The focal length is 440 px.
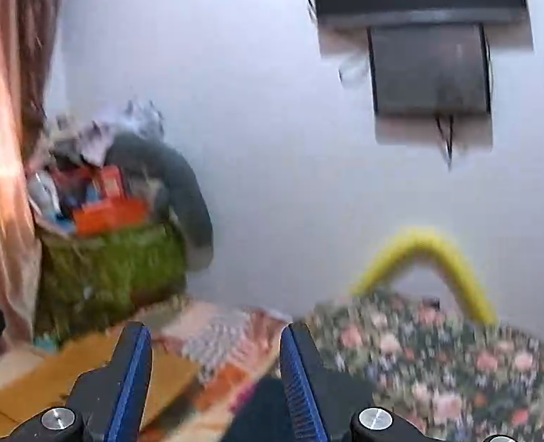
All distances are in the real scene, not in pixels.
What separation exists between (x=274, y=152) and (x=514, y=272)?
1008 mm

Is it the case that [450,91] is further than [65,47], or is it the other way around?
[65,47]

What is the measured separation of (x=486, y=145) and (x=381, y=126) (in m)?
0.375

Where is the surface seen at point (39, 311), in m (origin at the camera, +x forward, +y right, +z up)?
(1.584, -0.943, -0.374)

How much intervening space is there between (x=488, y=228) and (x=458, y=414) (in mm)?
968

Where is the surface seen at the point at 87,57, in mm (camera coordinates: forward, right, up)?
(1895, -877, 810)

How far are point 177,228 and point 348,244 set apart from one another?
2.329 feet

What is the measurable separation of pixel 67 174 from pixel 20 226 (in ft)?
1.097

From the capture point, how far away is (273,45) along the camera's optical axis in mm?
1549

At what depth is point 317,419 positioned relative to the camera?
0.082 m

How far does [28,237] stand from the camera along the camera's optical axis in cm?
158.0

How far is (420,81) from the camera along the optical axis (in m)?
1.315

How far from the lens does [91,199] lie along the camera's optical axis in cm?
162.5

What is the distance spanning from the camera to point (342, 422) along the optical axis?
3.16 inches

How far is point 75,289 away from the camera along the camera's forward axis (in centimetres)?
162.0

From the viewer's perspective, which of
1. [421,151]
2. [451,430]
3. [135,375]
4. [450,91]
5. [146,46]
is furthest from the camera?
[146,46]

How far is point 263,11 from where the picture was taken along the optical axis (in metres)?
1.527

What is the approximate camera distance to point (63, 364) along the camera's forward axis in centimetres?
86.2

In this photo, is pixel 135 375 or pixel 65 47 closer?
pixel 135 375

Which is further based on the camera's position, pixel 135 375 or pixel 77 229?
pixel 77 229

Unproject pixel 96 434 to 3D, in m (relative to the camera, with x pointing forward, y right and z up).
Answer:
(0.067, -0.030, -0.038)

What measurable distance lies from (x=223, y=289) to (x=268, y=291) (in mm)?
217

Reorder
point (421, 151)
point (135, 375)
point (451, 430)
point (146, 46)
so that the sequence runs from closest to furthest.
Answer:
point (135, 375) → point (451, 430) → point (421, 151) → point (146, 46)
